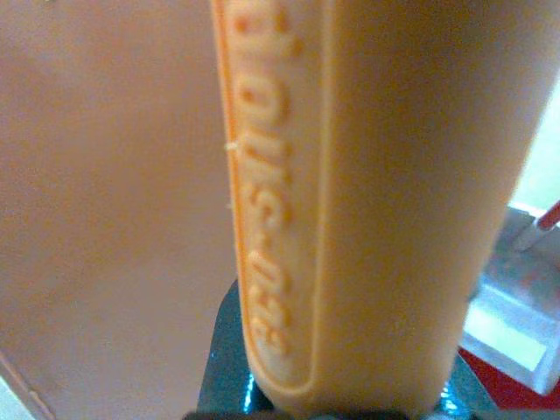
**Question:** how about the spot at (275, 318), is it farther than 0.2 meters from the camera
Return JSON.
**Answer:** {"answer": false}

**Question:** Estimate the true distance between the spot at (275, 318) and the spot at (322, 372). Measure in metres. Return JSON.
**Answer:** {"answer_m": 0.012}

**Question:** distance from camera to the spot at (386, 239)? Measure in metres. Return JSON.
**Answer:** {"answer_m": 0.052}

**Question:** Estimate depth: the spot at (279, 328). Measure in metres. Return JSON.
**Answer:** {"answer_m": 0.063}

